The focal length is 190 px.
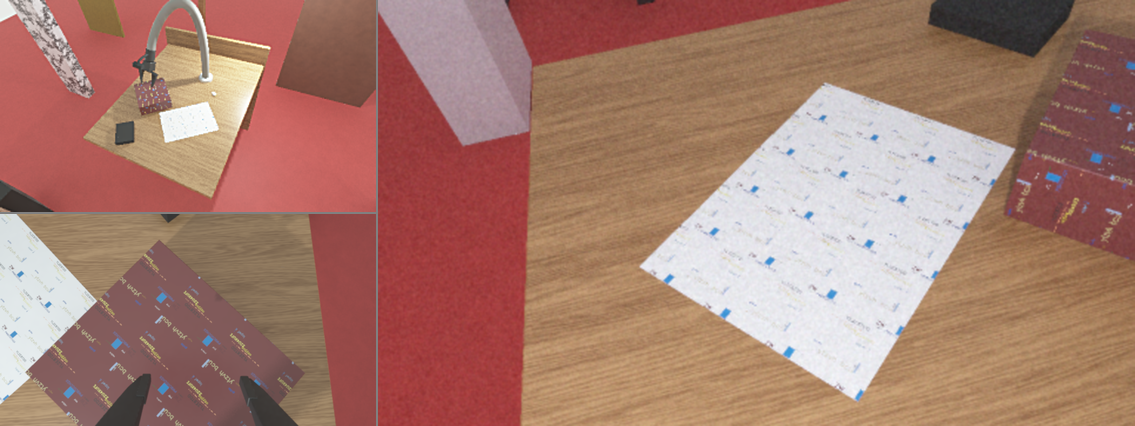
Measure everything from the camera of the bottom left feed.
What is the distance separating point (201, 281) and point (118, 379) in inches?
5.11

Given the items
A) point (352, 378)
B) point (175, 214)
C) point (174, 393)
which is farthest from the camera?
point (352, 378)

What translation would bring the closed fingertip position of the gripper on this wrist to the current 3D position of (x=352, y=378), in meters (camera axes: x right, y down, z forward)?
(0.886, 0.272, 0.904)

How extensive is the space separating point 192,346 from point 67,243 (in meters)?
0.239

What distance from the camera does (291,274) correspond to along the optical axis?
0.283 m

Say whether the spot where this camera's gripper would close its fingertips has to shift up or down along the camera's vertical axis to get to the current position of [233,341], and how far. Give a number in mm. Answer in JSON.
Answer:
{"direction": "up", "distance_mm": 23}

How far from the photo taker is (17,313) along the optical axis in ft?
0.882

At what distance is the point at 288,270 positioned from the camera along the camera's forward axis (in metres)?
0.284

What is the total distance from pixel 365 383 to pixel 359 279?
0.580 m

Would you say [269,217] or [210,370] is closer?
[210,370]

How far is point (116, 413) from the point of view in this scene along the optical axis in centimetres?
11.3

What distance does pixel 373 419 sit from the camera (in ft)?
3.401

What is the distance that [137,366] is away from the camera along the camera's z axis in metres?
0.195

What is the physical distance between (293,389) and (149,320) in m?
0.219

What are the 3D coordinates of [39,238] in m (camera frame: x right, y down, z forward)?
(-0.213, -0.118, 0.280)

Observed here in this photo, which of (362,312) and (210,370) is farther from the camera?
(362,312)

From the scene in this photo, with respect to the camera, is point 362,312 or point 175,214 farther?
point 362,312

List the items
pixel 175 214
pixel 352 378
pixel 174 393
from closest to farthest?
pixel 174 393 → pixel 175 214 → pixel 352 378

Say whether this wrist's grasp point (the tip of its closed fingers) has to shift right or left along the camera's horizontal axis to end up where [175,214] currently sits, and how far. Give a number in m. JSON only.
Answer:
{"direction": "left", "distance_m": 0.023}

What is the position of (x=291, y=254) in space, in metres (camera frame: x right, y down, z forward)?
(0.152, -0.097, 0.286)

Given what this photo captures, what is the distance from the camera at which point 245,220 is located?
0.951ft

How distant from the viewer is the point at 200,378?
7.68 inches

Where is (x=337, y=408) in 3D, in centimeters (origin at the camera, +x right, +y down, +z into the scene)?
(79.9, 47.6, 103.8)

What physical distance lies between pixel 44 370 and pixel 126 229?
21.1 centimetres

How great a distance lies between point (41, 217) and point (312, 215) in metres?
1.357

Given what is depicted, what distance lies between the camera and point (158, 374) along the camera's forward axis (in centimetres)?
19.4

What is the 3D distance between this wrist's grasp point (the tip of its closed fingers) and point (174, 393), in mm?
54
